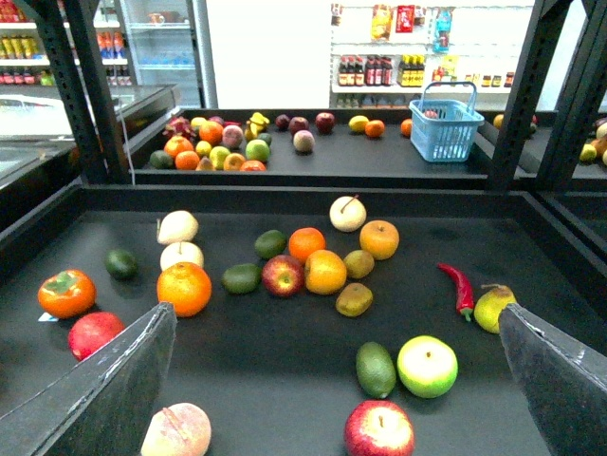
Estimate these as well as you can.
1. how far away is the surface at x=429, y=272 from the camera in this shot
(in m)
About 0.824 m from the camera.
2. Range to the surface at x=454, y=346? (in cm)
Approximately 64.5 cm.
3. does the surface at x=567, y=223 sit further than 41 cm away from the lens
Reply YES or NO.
YES
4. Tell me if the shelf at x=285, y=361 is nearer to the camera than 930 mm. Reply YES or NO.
YES
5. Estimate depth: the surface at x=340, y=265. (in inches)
That's 29.5 in.
